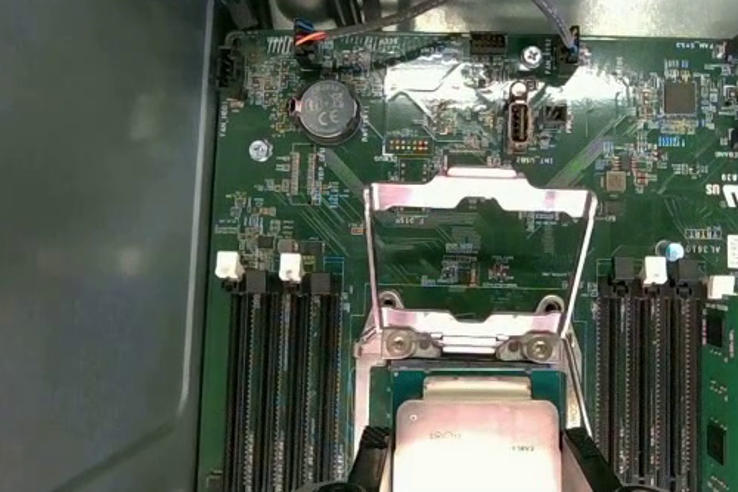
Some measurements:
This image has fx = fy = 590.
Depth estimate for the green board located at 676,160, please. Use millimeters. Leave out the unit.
203
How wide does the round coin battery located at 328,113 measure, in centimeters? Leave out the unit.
2.1
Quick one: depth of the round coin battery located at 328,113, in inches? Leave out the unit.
7.9
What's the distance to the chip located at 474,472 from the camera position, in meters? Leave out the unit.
0.148
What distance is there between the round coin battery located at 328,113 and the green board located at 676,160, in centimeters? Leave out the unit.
12.2
